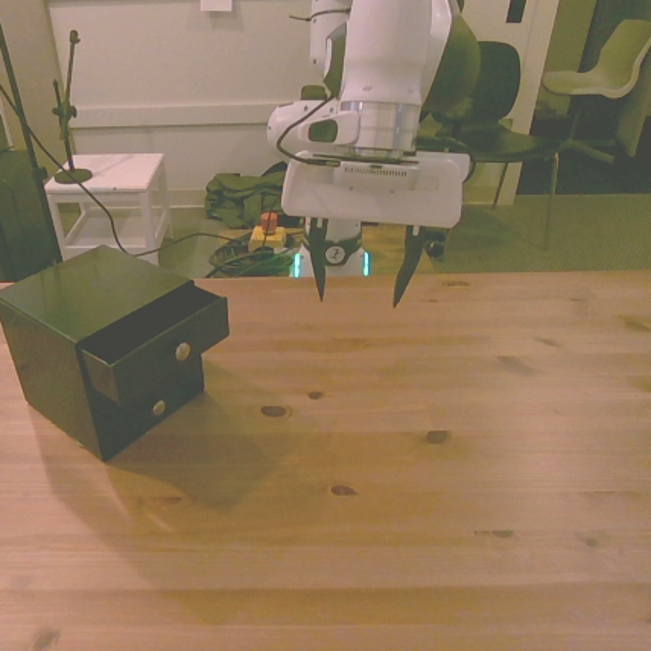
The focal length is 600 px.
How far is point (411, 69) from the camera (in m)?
0.602
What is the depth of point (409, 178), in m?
0.654
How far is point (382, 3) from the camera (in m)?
0.584
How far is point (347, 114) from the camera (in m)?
0.634
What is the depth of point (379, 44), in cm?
59.3
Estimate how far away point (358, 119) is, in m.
0.623
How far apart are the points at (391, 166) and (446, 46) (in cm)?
16.2
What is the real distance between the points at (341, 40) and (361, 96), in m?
0.083
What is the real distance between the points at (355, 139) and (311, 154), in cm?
5.1
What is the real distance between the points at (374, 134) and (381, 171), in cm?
4.8
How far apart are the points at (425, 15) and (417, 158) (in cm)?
13.8
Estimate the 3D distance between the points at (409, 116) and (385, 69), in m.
0.054
